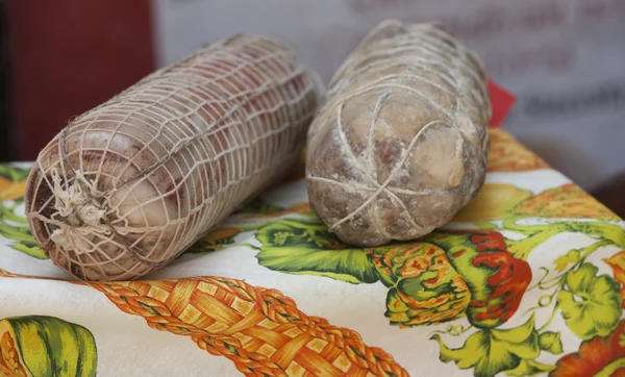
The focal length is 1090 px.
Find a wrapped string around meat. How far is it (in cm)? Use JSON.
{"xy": [170, 157], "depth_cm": 71.8}
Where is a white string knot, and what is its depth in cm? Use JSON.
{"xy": [76, 214], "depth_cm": 68.5}
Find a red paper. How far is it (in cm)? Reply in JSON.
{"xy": [500, 103], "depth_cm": 106.3}
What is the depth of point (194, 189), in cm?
73.2
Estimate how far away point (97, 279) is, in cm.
71.8
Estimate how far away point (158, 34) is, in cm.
133.3
